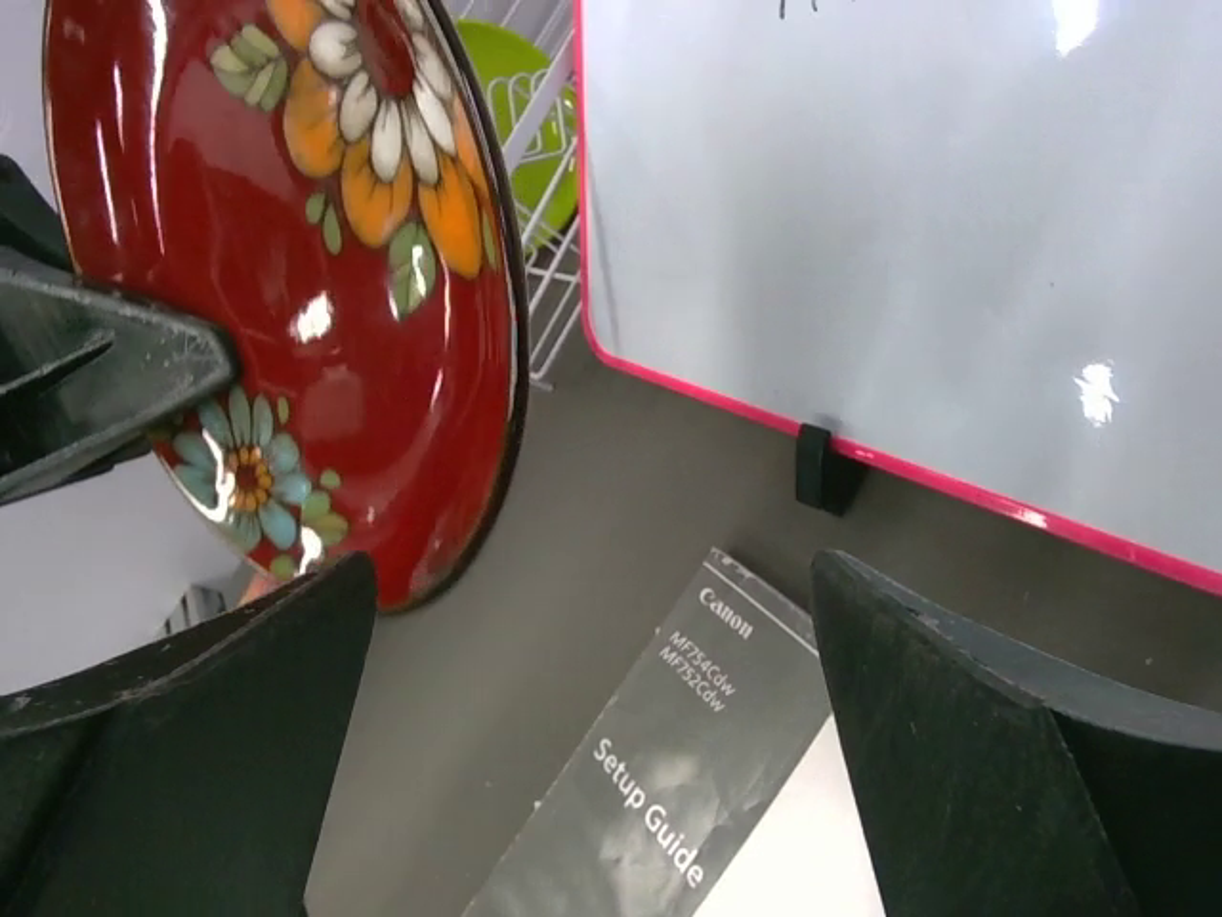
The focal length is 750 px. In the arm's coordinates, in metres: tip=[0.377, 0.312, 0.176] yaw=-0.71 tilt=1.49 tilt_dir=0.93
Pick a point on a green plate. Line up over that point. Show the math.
Green plate: at (499, 52)
Where the gripper would land: (592, 566)
Error right in the image ≈ -0.125 m
Error up in the image ≈ 0.426 m
Image right, in the arm's axes = (cos(yaw), sin(yaw)) = (cos(-0.71), sin(-0.71)) = (0.758, -0.652)
Image up, in the arm's axes = (-sin(yaw), cos(yaw)) = (0.652, 0.758)
Move = error right × image right + error up × image up = -0.125 × (0.758, -0.652) + 0.426 × (0.652, 0.758) = (0.183, 0.404) m
Goal = tip + move = (0.377, 0.312) + (0.183, 0.404) = (0.560, 0.716) m
Distance to move = √(0.183² + 0.404²) = 0.444 m
Lined up already (within 0.02 m)? 0.444 ≥ 0.02, so no
